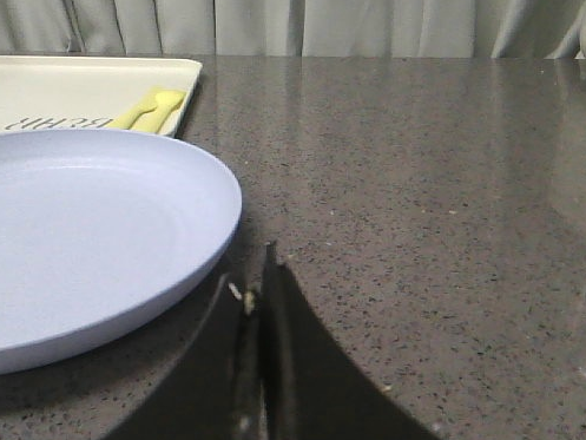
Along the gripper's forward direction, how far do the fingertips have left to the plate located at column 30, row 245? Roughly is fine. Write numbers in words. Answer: one hundred seventy-seven millimetres
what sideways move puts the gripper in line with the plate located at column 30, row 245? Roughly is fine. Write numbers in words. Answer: left: one hundred twenty-one millimetres
